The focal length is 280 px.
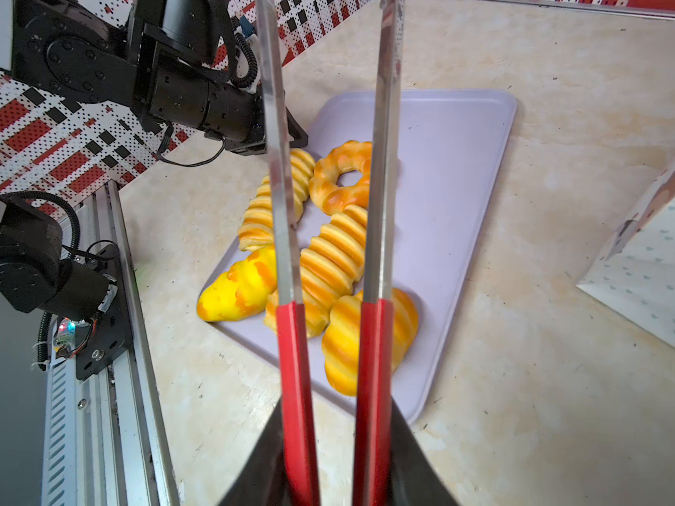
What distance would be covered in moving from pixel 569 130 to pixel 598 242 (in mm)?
131

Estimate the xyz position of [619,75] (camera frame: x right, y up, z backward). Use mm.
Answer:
(315, 186, -315)

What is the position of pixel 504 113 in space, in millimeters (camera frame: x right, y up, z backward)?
(200, 157, -339)

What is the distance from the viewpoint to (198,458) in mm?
256

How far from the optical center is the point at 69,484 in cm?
27.8

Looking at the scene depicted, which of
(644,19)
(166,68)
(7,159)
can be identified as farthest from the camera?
(7,159)

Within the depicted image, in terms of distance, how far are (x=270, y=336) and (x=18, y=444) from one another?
1.054 ft

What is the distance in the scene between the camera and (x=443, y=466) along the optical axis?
0.659 feet

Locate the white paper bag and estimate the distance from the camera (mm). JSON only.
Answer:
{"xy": [669, 262], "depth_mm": 161}

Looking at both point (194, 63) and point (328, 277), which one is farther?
point (194, 63)

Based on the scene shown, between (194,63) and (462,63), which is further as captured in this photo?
(462,63)

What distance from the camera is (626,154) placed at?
0.267 meters

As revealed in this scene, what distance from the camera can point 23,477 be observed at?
0.982 feet

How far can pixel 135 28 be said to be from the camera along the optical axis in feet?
0.769

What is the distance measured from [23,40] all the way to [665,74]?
584 mm

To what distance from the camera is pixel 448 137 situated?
347mm

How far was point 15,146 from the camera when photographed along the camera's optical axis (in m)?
0.481

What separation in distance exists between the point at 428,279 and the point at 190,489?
271mm
